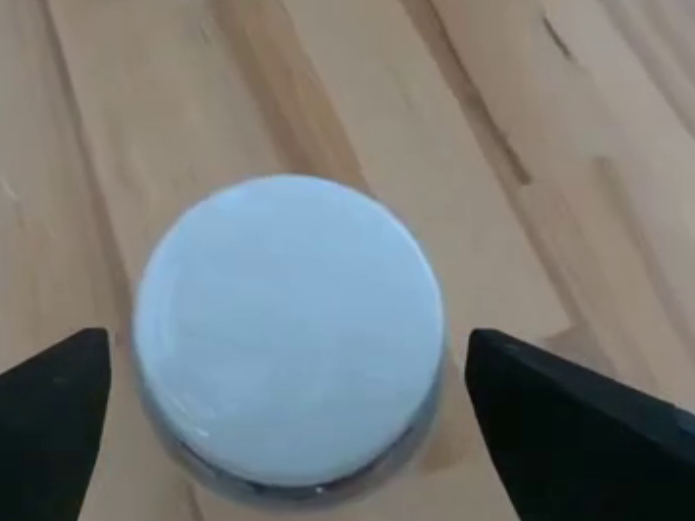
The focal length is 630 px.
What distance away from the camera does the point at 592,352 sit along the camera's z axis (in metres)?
0.221

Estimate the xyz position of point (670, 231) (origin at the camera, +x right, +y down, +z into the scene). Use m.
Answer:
(0.108, -0.010, 0.237)

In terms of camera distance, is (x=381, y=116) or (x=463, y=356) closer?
(x=463, y=356)

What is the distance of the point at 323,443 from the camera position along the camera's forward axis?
97 millimetres

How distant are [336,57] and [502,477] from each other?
19.0 centimetres

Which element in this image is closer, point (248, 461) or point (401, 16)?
point (248, 461)

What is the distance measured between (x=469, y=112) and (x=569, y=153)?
0.124 feet

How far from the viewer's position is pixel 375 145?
0.240 meters

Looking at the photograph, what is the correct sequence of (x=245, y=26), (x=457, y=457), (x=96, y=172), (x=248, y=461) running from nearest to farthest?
(x=248, y=461) → (x=457, y=457) → (x=96, y=172) → (x=245, y=26)

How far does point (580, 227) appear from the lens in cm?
23.5

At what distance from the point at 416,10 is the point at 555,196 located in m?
0.093

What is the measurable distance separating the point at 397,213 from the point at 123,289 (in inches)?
3.99

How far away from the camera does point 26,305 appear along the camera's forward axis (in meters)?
0.211

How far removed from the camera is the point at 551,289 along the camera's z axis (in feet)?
0.743

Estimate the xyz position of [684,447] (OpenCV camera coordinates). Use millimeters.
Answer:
(34, 19, 73)

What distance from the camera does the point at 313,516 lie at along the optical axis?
7.77 inches

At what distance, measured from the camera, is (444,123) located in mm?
245
